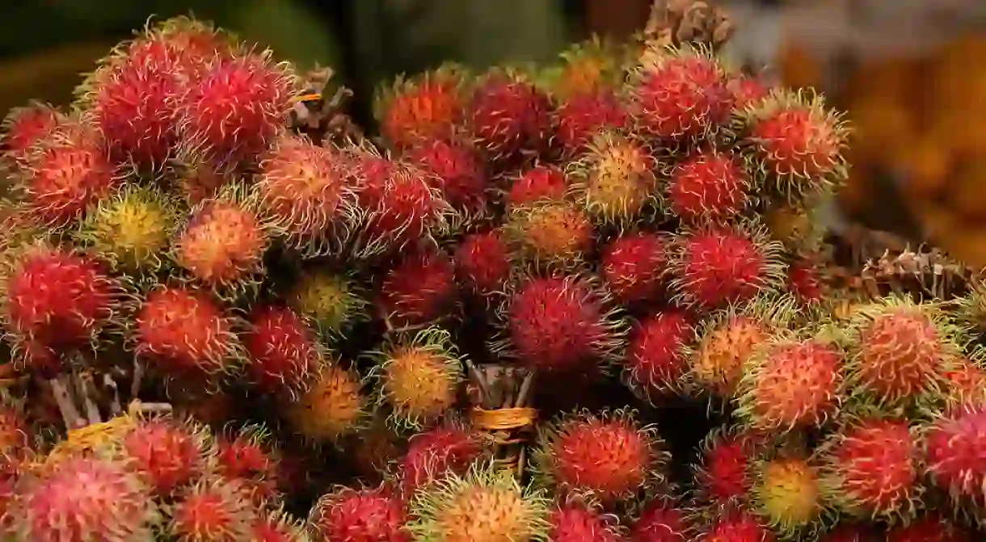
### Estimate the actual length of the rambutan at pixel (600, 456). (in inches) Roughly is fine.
~2in

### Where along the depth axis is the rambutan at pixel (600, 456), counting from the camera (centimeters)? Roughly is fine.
~65cm

